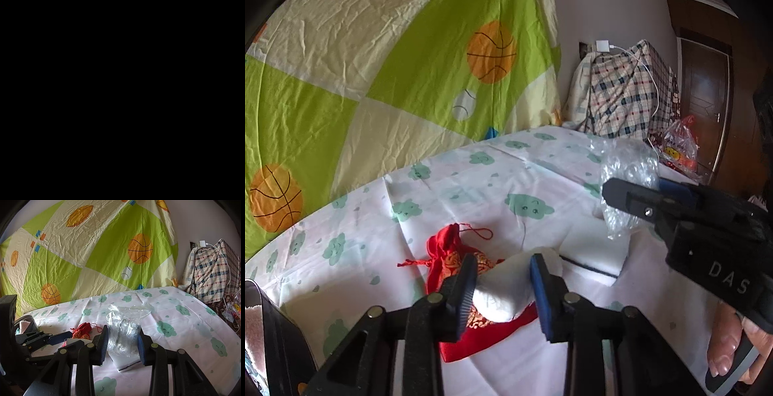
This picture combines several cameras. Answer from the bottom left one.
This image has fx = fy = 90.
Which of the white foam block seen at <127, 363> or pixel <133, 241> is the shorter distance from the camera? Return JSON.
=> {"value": "white foam block seen at <127, 363>"}
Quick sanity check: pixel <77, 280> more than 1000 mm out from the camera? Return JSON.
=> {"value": false}
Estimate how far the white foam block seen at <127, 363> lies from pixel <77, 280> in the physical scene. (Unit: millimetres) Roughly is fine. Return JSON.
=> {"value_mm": 439}
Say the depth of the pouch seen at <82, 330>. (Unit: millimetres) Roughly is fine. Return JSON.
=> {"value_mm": 217}
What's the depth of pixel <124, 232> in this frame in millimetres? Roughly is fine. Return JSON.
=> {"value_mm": 346}
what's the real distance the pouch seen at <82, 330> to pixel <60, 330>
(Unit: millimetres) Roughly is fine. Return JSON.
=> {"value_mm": 121}
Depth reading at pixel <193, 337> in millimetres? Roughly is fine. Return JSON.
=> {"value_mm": 162}
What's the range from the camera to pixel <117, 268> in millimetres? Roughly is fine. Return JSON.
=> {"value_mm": 437}
